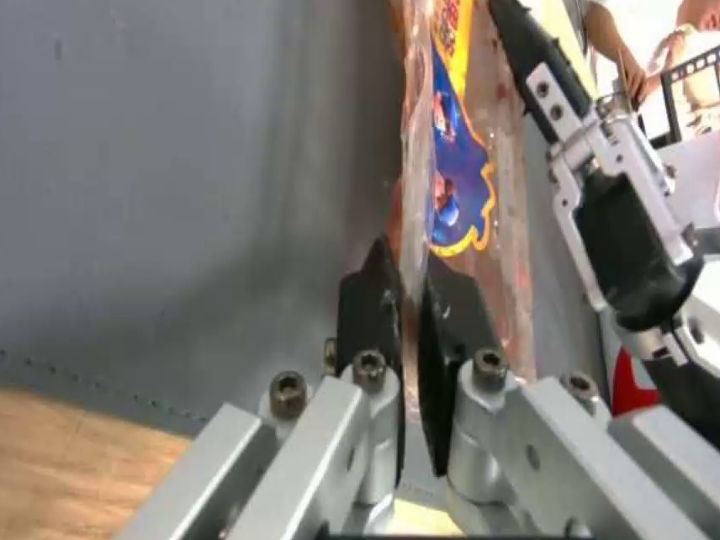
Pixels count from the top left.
### How far is point [666, 92] from point [178, 130] (m)? Just the number.
1.593

### Is point [666, 92] farther from the camera than point [178, 130], or is it the other way around?
point [666, 92]

### Which of point [456, 330] and point [330, 469] is at the greater distance from the camera?
point [456, 330]

### what's the real distance point [322, 470] to point [330, 469]
Measure in m. Just the number.
0.003

### Roughly how far is point [574, 483] from point [284, 131] in the actual scene (m)? Just the number.
0.107

### Point [574, 483] — depth (m)? Just the number.
0.068

